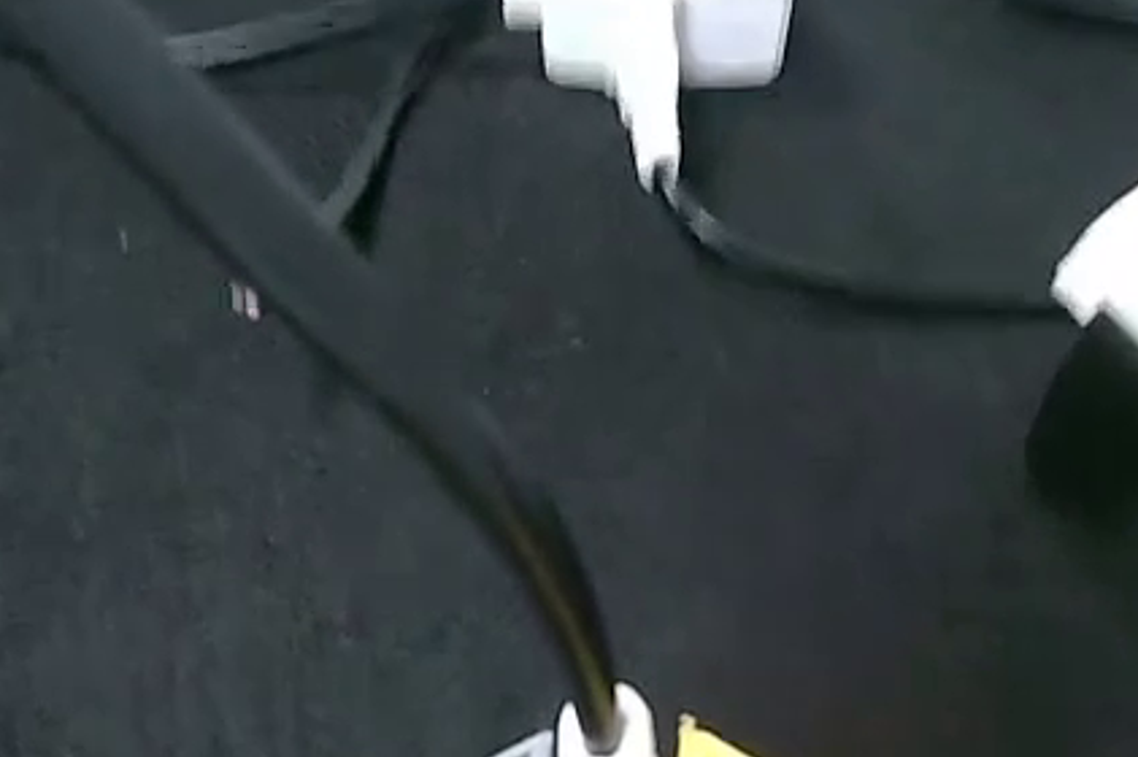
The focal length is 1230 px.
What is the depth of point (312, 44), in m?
0.250
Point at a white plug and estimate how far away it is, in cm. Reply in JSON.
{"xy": [644, 6], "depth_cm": 22.9}
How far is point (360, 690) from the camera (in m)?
0.185
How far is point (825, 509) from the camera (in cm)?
20.9
